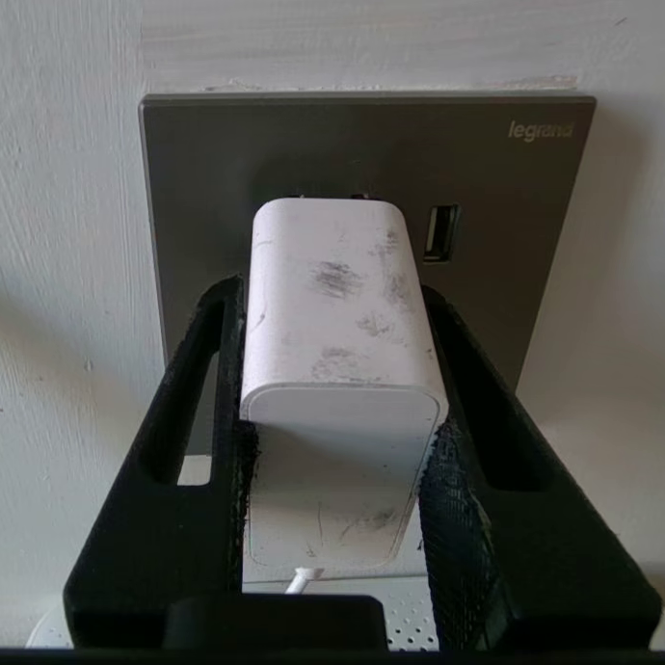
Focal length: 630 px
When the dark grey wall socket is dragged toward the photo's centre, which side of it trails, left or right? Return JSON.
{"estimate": "right"}
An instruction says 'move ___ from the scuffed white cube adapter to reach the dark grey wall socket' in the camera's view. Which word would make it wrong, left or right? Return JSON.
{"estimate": "left"}
